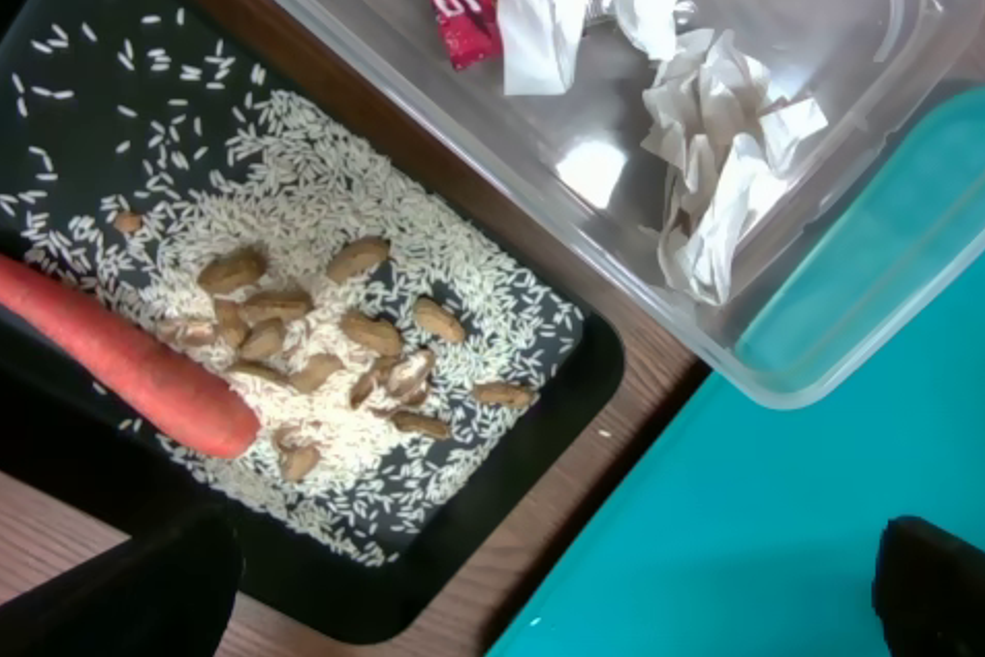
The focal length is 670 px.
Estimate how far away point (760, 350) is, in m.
0.30
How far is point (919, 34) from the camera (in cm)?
28.2
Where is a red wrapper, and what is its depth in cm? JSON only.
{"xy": [469, 17], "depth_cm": 22.7}
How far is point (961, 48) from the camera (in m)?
0.28
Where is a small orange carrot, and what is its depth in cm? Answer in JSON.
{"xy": [104, 352], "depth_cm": 26.2}
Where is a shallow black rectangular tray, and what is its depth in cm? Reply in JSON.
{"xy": [21, 137], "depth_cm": 25.2}
